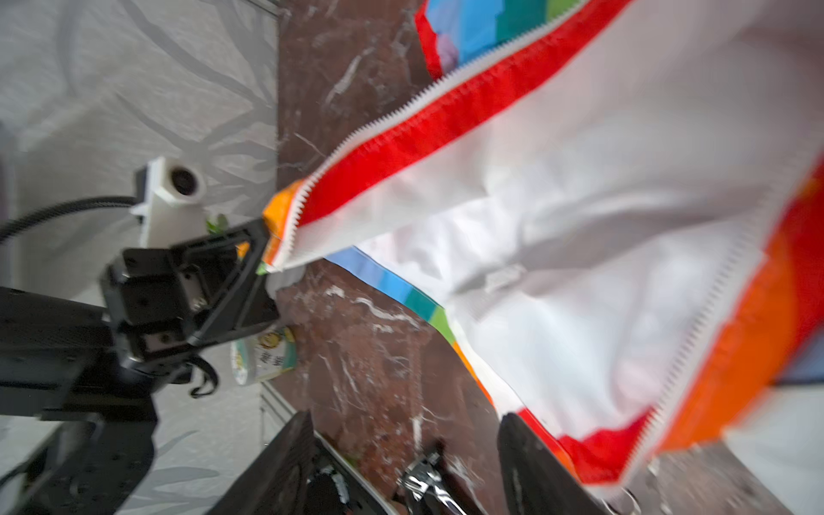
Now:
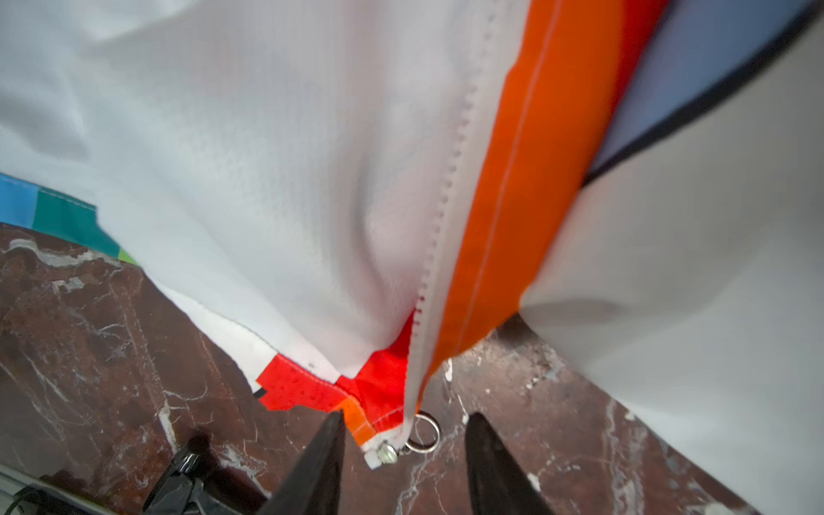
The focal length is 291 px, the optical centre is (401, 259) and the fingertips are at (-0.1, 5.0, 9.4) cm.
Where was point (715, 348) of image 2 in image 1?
out of view
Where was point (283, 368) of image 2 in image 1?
[526, 417]
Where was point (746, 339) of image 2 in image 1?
out of view
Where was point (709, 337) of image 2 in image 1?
out of view
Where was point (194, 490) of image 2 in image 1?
[434, 479]
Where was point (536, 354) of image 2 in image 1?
[738, 478]
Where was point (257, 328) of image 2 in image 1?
[516, 387]
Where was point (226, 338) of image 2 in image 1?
[492, 387]
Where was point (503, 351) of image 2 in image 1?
[705, 466]
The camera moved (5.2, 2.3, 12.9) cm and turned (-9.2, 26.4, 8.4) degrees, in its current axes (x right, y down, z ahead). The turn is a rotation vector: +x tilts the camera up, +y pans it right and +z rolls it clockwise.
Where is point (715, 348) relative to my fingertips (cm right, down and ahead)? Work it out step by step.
In image 1: out of view, so can't triangulate
Depth by eye ≈ 8.4 cm
Right of the camera ≈ 9.1 cm
Down from the camera ≈ 2.4 cm
Offset = (right, down, depth) − fingertips = (9.1, 2.4, 8.4) − (-0.1, 5.0, 9.4) = (9.2, -2.6, -1.0) cm
Between the fingers? no
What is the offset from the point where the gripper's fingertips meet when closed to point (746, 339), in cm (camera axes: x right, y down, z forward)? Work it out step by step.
In image 1: out of view, so can't triangulate
Depth by eye ≈ 8.0 cm
Right of the camera = (x − centre x) × depth / focal length = (746 − 401) × 8.0 / 291 = 9.5 cm
Down from the camera = (y − centre y) × depth / focal length = (339 − 259) × 8.0 / 291 = 2.2 cm
Offset = (right, down, depth) − fingertips = (9.5, 2.2, 8.0) − (-0.1, 5.0, 9.4) = (9.6, -2.8, -1.4) cm
Between the fingers? no
